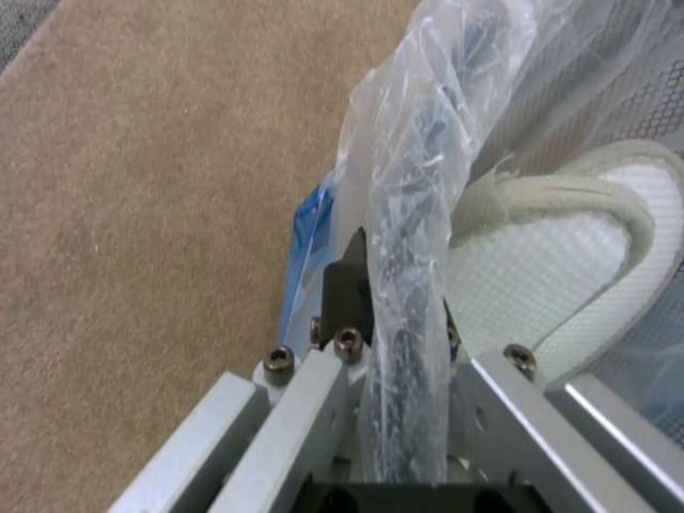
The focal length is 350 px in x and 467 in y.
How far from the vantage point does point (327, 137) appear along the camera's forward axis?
17.75 inches

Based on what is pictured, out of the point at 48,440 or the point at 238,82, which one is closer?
the point at 48,440

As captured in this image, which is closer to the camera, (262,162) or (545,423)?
(545,423)

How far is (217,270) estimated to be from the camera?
36.9cm

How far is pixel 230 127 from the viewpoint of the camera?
0.41 m

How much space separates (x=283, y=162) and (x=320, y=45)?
15.6cm

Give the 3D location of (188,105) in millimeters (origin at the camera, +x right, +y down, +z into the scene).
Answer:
(-176, -134, 401)

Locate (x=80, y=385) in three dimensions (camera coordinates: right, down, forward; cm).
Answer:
(-23.2, 8.4, 30.7)

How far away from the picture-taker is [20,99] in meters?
0.35

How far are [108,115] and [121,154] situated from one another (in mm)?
37

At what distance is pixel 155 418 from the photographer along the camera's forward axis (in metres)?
0.32

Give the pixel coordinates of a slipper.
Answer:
(569, 241)

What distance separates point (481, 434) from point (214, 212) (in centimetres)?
35.0

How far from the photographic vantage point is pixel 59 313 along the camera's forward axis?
314 mm

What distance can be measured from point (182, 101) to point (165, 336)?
20.3cm

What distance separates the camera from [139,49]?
399 mm

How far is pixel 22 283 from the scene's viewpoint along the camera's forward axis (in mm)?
310

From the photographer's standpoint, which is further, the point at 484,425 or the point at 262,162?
the point at 262,162
